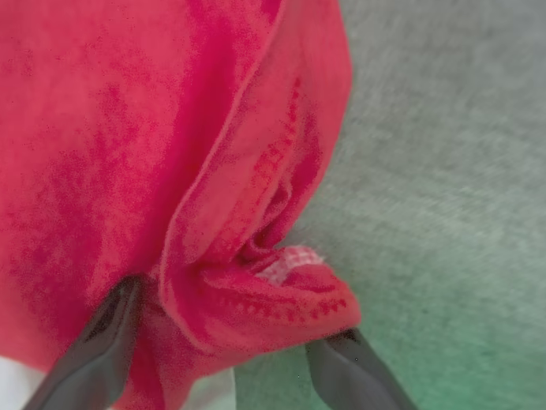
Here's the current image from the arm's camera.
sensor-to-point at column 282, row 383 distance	0.114 m
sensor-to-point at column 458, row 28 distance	0.111 m
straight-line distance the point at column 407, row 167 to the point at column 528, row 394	0.066 m
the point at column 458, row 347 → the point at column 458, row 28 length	0.084 m
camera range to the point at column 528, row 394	0.108 m
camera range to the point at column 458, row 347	0.110 m
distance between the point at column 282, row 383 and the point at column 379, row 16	0.106 m
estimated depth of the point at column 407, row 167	0.112 m
